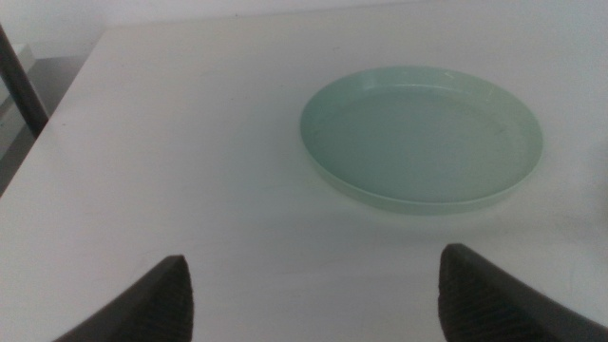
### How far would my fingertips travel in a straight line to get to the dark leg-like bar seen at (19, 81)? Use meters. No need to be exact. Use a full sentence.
Right now, the dark leg-like bar seen at (19, 81) is 0.38 meters from the gripper tips.

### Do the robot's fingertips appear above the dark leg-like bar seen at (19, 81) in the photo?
No.

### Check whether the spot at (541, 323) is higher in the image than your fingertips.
No.

